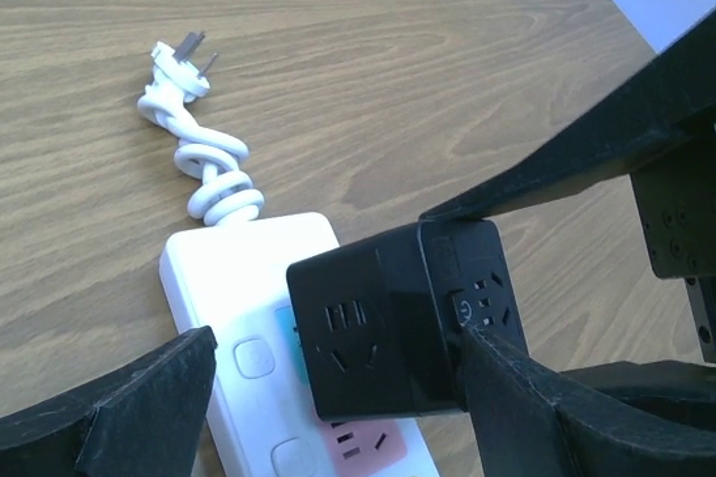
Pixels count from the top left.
### How much is the width of the black cube adapter in mm?
The real-world width of the black cube adapter is close to 77 millimetres.

